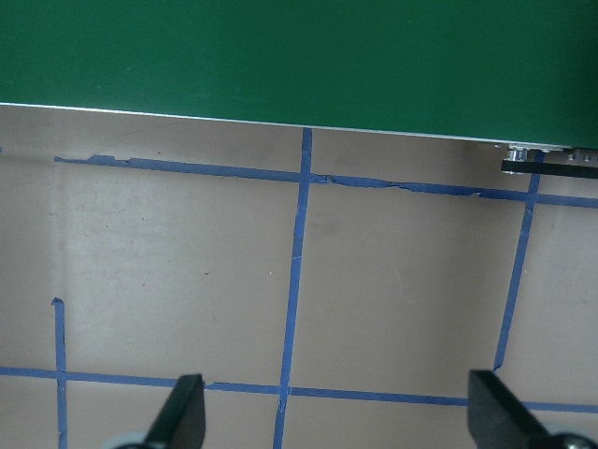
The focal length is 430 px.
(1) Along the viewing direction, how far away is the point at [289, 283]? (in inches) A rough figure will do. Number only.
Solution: 18
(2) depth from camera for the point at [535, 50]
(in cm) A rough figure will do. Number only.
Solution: 36
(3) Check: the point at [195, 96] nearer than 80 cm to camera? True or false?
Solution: true
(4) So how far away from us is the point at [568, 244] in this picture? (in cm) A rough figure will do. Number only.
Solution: 47
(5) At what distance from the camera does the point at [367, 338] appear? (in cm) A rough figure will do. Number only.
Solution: 48
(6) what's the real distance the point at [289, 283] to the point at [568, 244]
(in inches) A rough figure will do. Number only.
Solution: 12
